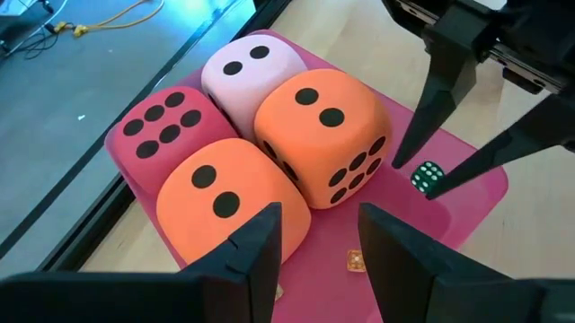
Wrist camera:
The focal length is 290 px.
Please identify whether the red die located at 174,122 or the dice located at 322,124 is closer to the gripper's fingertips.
the dice
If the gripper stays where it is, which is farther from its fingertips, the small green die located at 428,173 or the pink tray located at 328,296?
the pink tray
